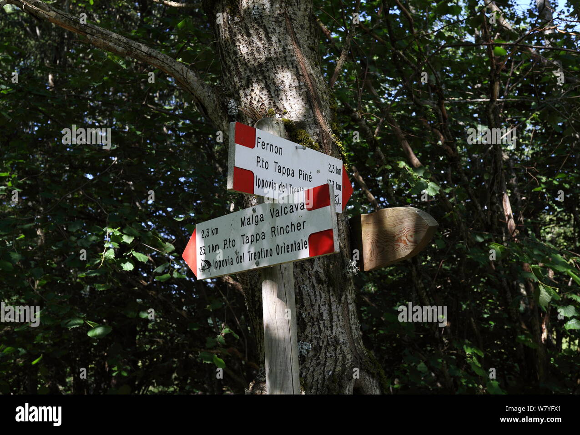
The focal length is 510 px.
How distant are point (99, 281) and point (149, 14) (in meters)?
4.46

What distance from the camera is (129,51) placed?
2.74 metres

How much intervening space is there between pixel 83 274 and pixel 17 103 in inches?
91.3

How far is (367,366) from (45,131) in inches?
184

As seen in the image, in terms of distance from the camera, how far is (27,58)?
783 centimetres

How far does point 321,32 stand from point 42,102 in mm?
2998

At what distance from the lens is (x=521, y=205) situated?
20.2 ft

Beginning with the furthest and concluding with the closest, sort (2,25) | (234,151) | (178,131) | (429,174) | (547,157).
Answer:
1. (2,25)
2. (178,131)
3. (547,157)
4. (429,174)
5. (234,151)

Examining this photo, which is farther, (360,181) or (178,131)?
(178,131)

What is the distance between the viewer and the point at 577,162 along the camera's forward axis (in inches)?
221

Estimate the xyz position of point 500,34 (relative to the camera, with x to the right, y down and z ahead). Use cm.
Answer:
(221, -192, 533)

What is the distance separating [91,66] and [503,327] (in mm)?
5098

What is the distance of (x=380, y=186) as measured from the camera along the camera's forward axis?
616 cm

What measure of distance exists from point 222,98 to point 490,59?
3019 millimetres

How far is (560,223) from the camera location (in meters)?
7.57

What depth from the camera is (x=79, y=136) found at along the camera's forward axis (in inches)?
203

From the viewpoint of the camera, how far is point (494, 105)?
15.3 feet

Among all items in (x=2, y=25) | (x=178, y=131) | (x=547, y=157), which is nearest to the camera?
(x=547, y=157)

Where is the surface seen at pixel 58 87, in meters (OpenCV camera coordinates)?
(-2.76, -1.55, 6.02)

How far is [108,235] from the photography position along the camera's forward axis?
14.5ft

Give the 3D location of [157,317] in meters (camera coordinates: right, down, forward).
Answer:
(-1.59, 1.20, 6.07)

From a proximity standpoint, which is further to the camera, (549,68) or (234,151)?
(549,68)

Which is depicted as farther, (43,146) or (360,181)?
(43,146)
